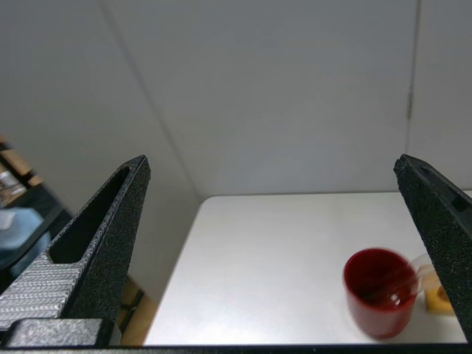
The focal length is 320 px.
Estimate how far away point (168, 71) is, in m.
0.50
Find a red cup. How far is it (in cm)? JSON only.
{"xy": [380, 276], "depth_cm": 41.6}
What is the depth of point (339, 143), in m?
0.52
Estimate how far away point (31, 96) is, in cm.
61.3
